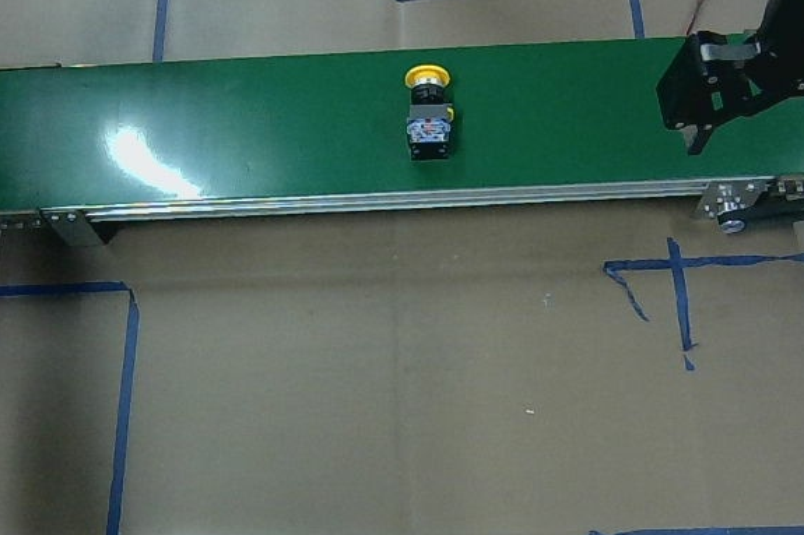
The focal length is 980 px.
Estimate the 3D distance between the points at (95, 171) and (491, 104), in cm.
35.7
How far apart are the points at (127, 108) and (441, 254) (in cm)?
31.8
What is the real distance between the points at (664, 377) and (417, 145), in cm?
29.0
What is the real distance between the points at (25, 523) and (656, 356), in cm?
54.8
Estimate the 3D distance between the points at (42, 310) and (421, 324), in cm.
34.6
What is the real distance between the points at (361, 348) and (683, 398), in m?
0.278
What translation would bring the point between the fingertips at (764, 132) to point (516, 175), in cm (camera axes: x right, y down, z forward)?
-12.2, 0.0, 23.1
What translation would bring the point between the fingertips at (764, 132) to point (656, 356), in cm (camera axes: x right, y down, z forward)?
-0.2, 15.6, 23.1
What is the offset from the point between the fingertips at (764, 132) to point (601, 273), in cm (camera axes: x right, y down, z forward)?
-4.0, 8.3, 26.7
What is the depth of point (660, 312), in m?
0.861
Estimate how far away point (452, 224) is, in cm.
90.6
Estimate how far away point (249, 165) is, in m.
0.863
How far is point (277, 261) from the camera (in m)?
0.899
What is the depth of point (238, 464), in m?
0.824
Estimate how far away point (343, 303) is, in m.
0.876
